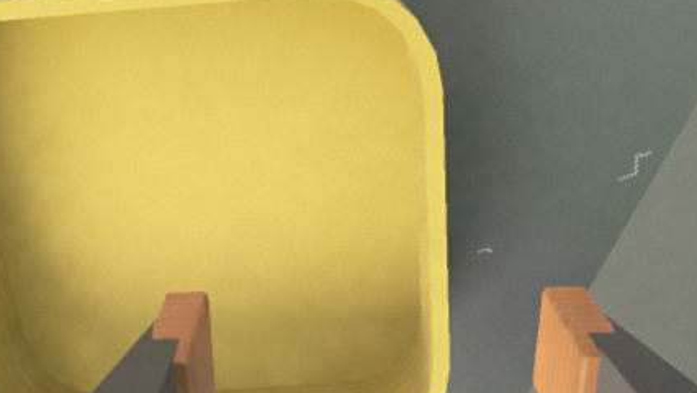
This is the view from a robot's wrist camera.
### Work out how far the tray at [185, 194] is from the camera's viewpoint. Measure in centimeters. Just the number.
19.4

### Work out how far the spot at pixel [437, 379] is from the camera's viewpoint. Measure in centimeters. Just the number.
18.5

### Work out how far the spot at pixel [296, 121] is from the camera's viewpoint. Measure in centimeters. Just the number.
18.7

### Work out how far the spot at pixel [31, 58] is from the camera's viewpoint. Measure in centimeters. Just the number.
17.9

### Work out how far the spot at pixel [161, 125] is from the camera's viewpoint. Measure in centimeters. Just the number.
18.7

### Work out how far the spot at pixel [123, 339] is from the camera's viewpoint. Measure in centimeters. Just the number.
21.1

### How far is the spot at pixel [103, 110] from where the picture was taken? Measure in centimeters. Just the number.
18.5

